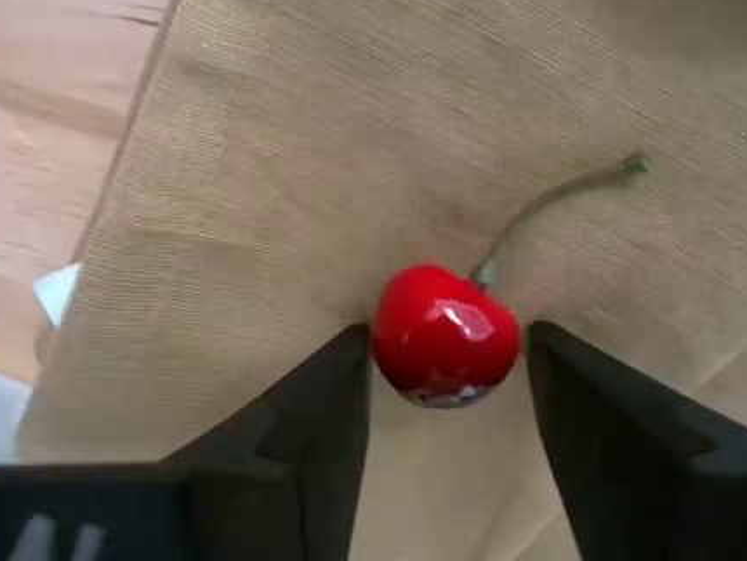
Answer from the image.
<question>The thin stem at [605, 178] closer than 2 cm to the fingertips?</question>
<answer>No.</answer>
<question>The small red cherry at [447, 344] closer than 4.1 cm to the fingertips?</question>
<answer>Yes.</answer>
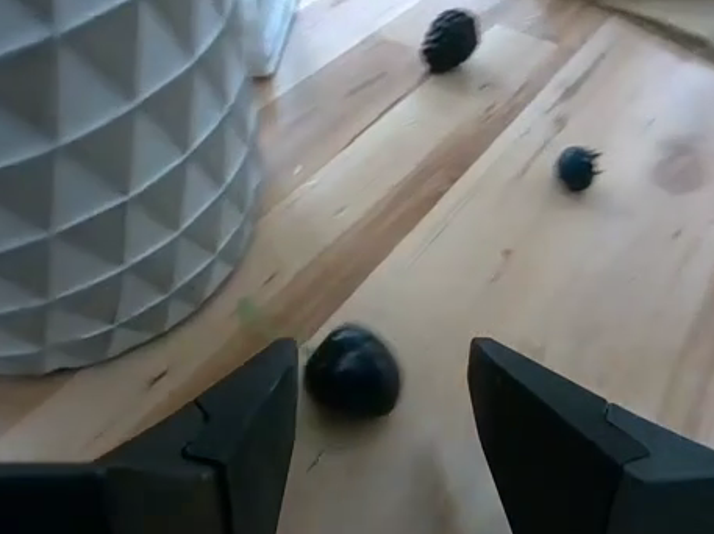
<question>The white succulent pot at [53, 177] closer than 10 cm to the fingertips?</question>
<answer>Yes.</answer>
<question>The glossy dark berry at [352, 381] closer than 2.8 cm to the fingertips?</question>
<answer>Yes.</answer>
